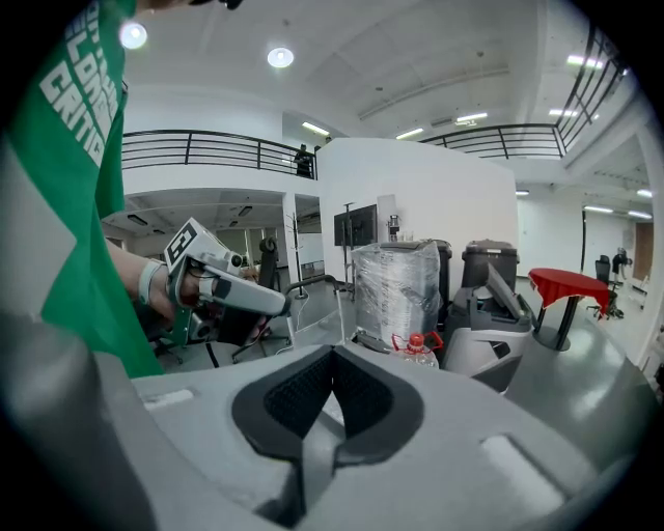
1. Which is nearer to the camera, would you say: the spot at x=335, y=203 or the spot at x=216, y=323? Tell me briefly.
The spot at x=216, y=323, by the look of it.
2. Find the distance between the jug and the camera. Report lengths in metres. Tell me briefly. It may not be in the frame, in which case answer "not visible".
About 0.57 m from the camera.
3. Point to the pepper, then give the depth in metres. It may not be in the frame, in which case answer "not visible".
not visible
